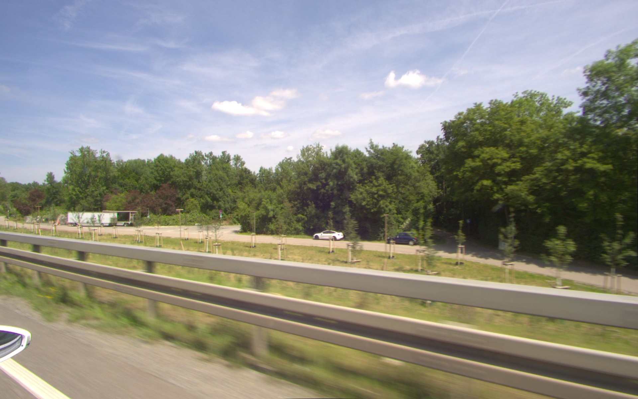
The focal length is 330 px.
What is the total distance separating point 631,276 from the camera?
88.8 feet

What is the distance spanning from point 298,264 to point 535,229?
25.4m

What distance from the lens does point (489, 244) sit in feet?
139

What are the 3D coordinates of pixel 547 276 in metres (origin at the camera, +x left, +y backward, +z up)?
(-19.60, -28.06, -5.86)

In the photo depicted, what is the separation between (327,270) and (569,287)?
57.0ft

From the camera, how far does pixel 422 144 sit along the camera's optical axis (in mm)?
76443

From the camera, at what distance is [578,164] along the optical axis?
29621 millimetres

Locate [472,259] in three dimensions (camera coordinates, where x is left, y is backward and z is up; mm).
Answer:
(-16116, -34384, -5486)

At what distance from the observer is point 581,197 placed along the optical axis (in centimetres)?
3144

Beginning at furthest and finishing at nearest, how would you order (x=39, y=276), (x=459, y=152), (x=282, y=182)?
(x=282, y=182)
(x=459, y=152)
(x=39, y=276)

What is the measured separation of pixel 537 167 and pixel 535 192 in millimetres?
2847

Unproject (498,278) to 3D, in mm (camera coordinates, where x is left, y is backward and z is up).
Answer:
(-13477, -24572, -5273)

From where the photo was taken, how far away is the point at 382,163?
49925 mm

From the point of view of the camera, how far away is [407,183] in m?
50.7

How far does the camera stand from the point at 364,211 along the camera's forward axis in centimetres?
4719

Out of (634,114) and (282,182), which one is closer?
(634,114)

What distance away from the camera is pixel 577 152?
30.4 meters

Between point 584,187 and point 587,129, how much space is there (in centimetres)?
577

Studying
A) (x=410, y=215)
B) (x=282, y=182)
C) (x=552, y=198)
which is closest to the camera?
(x=552, y=198)

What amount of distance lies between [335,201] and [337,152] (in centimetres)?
721

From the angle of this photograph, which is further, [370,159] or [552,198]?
[370,159]

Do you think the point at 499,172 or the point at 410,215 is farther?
the point at 410,215

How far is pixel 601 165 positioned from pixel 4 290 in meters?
37.4
